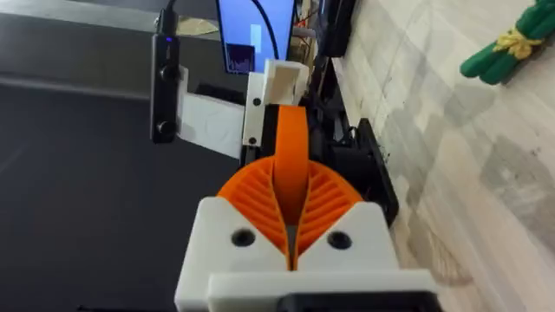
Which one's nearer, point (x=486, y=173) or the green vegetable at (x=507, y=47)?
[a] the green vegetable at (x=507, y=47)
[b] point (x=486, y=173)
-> a
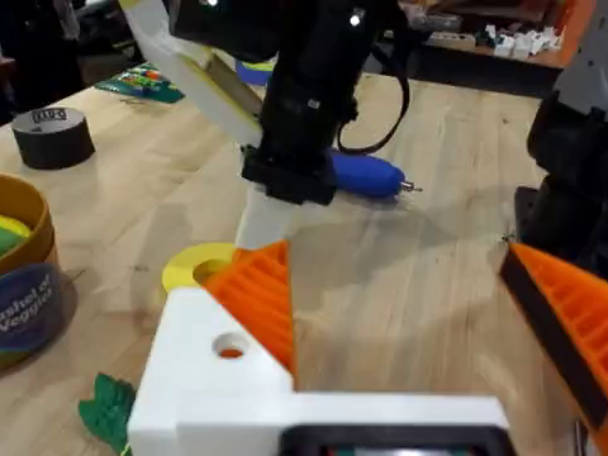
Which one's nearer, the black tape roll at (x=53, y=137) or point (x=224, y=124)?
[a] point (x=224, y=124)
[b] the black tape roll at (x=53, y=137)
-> a
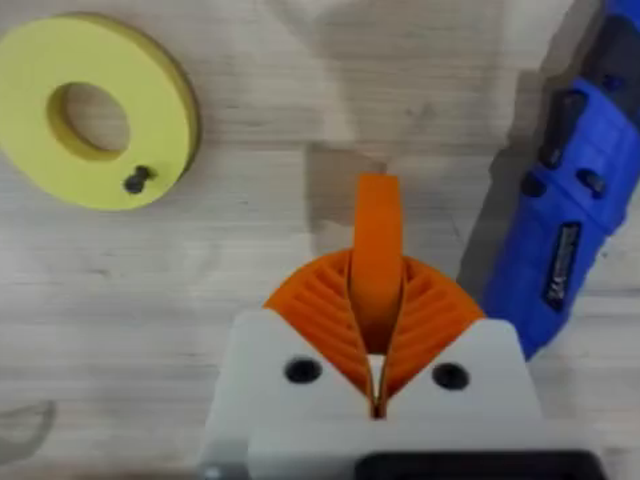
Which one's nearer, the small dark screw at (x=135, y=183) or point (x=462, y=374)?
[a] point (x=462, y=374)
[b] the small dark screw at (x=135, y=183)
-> a
